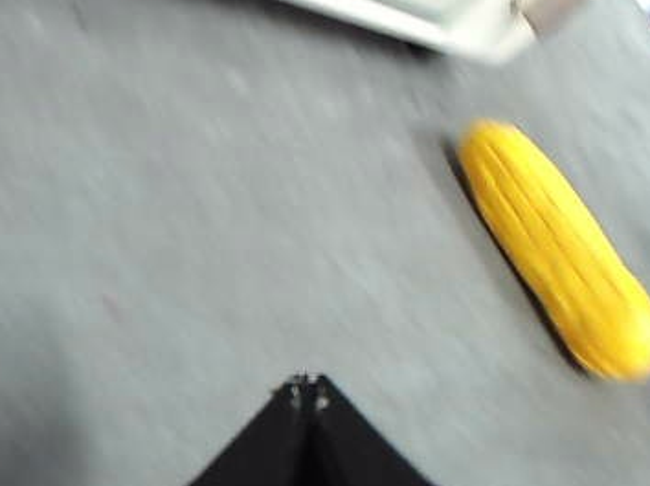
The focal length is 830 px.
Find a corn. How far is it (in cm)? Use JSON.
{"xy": [610, 325], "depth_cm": 35.7}
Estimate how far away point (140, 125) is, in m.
0.261
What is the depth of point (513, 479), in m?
0.298
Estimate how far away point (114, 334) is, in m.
0.212
